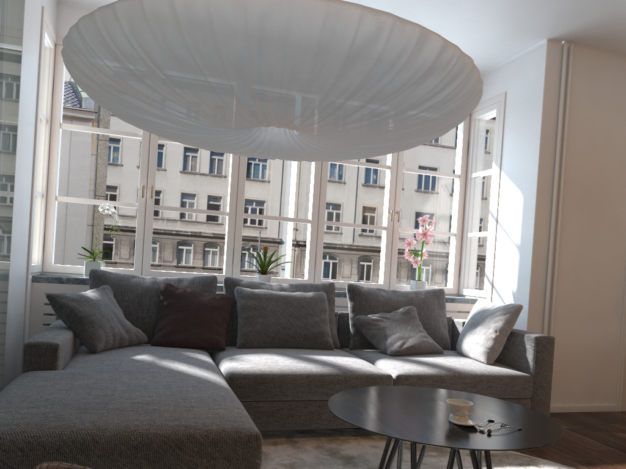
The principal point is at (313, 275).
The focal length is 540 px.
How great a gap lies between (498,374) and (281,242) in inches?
2149

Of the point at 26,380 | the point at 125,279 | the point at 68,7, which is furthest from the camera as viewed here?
the point at 68,7

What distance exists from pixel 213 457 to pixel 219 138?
1.15 meters

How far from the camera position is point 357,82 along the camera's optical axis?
1496 millimetres

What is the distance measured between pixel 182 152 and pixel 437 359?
58157 millimetres

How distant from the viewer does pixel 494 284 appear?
4.44m

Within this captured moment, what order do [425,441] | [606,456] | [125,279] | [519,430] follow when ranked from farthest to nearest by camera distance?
[125,279] > [606,456] > [519,430] > [425,441]

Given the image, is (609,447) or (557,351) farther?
(557,351)

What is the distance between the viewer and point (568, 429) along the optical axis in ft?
12.1

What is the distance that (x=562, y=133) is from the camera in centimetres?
407

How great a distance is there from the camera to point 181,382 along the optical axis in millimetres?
2382

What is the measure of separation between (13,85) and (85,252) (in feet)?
192

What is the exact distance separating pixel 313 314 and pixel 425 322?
0.91m

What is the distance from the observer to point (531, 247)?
4.04 meters

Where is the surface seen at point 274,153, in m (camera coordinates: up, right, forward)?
(0.51, -0.16, 2.25)

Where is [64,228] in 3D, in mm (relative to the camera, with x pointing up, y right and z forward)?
(4927, -26010, 56583)

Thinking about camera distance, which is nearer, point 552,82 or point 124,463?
point 124,463

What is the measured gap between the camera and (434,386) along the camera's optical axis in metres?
3.16

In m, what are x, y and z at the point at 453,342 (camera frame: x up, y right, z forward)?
(-0.53, 1.11, 4.26)

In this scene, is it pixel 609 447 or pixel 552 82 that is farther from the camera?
pixel 552 82

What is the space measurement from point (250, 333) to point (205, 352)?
0.32 metres

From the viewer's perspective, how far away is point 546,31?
3.88 metres

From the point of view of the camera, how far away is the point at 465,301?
15.1ft
